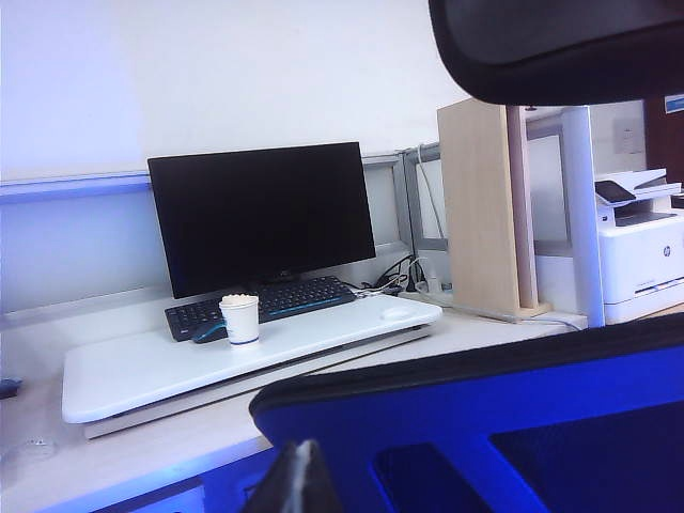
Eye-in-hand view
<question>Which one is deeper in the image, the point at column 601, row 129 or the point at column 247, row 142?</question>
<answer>point at column 601, row 129</answer>
